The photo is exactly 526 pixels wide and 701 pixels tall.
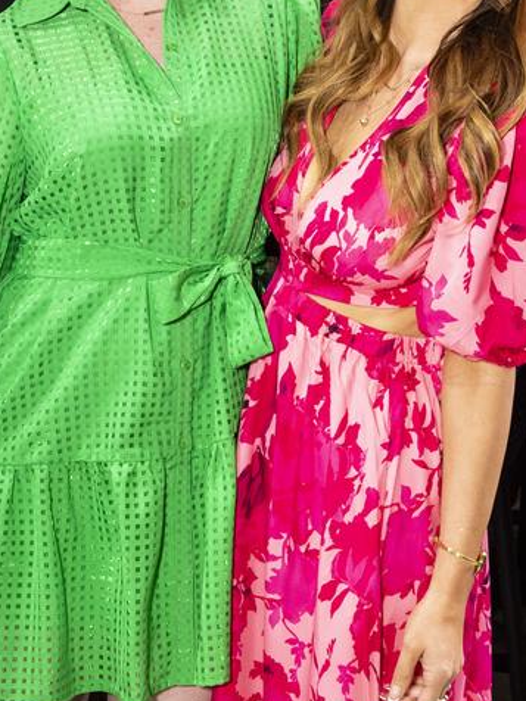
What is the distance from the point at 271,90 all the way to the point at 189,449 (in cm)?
41

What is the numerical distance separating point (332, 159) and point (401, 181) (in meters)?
0.11

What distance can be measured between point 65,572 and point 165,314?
0.31m

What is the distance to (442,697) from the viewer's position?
163 centimetres

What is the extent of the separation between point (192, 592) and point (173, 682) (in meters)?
0.10

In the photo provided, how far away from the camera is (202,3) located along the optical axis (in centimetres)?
174

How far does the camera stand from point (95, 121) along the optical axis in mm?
1609

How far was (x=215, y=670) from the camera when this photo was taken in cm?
169

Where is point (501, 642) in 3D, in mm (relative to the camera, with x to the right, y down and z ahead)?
(482, 591, 3137)

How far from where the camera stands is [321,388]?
1658mm

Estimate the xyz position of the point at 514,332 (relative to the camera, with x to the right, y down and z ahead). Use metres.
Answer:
(0.25, -0.02, 1.56)

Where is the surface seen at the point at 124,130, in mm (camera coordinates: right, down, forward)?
(-143, -226, 1611)

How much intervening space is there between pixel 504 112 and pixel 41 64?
0.48 metres

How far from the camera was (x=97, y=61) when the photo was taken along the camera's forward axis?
1.64 metres

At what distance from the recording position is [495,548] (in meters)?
2.79

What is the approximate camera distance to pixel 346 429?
1.64 metres

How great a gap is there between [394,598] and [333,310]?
0.31 metres

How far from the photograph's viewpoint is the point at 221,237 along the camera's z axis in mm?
1716
